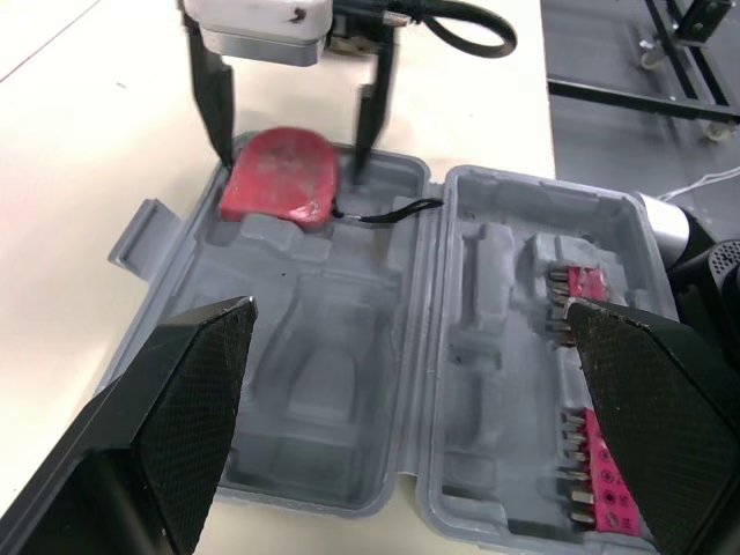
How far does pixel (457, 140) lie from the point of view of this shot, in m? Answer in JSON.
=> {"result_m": 0.322}
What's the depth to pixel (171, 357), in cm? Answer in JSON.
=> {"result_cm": 6.6}
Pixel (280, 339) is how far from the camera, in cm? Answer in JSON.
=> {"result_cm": 21.2}
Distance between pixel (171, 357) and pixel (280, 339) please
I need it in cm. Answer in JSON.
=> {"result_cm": 14.8}
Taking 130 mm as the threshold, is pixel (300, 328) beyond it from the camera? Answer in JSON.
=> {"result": true}
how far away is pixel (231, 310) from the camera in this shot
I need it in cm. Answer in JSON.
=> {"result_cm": 8.6}
